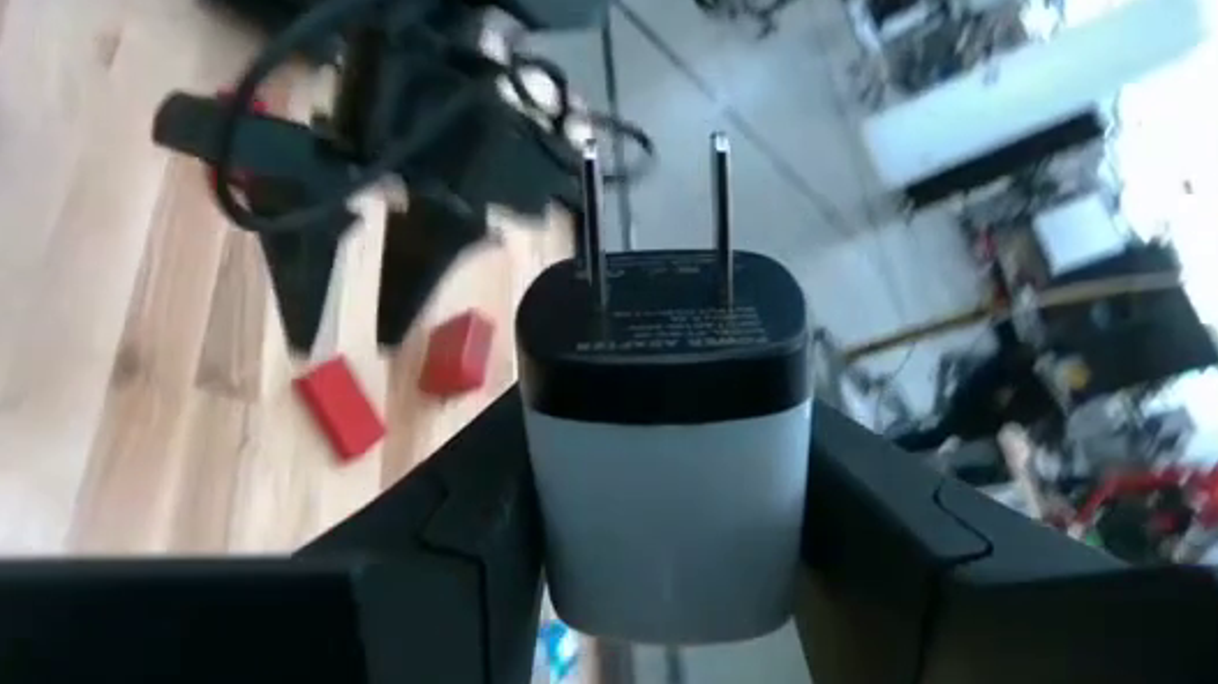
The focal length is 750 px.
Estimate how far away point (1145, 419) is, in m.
3.10
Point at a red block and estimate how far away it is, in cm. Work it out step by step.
Location: (343, 412)
Edges: (317, 368), (366, 449)
Apparent span = √((366 − 317)² + (449 − 368)²) = 95 px
Physical span ≈ 6.1 cm
Distance from the camera = focal length × physical span / apparent span = 750 × 6.1 / 95 = 48.2 cm
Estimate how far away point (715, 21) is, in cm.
468.1
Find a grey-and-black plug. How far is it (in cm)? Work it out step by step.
Location: (662, 333)
Edges: (526, 404), (810, 380)
Apparent span = √((810 − 526)² + (404 − 380)²) = 285 px
Physical span ≈ 2.9 cm
Distance from the camera = focal length × physical span / apparent span = 750 × 2.9 / 285 = 7.6 cm
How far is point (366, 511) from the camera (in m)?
0.07
